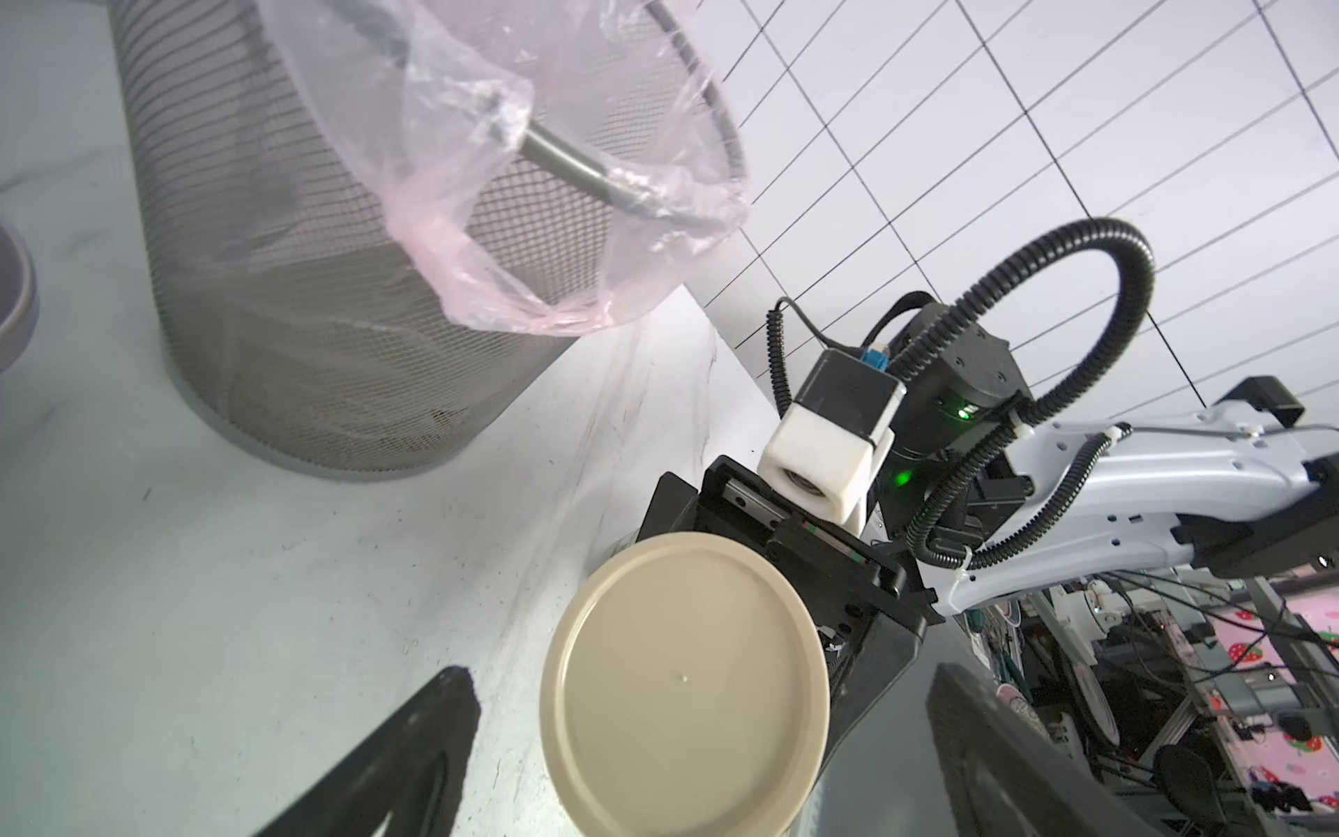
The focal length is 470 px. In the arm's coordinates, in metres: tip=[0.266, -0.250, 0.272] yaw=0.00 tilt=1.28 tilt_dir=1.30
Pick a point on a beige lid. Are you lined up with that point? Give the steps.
Beige lid: pixel (684, 689)
Spot straight below the gripper: (558, 727)
Offset right in the picture ≈ 0.025 m
Offset up in the picture ≈ 0.008 m
Picture right, in the arm's axes = (cos(yaw), sin(yaw)) = (cos(0.00), sin(0.00)) = (1.000, 0.000)
Picture up, in the arm's axes = (-sin(yaw), cos(yaw)) = (0.000, 1.000)
Move = offset right · picture right + offset up · picture up = 0.025 · (1.000, 0.000) + 0.008 · (0.000, 1.000) = (0.025, 0.008) m
Target = tip + move = (0.266, -0.250) + (0.025, 0.008) = (0.291, -0.242) m
Length of the move = √(0.025² + 0.008²) = 0.026 m
Lined up (within 0.02 m)? 0.026 ≥ 0.02, so no
